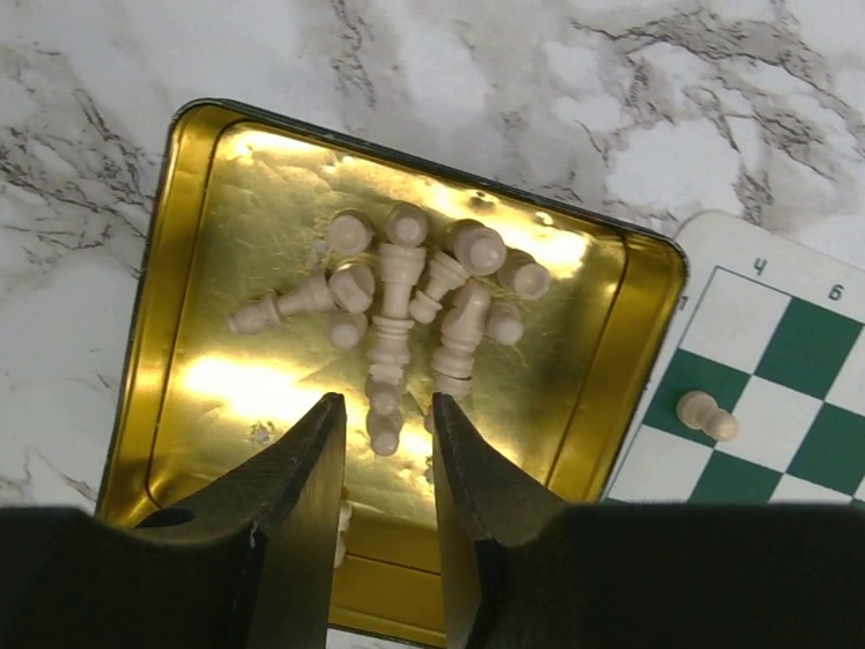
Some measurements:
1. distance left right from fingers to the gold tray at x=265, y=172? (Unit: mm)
Left 50 mm.
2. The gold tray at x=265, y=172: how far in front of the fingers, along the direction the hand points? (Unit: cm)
About 11.2 cm.
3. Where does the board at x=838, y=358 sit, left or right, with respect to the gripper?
Right.
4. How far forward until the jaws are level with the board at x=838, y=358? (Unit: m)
About 0.072 m.
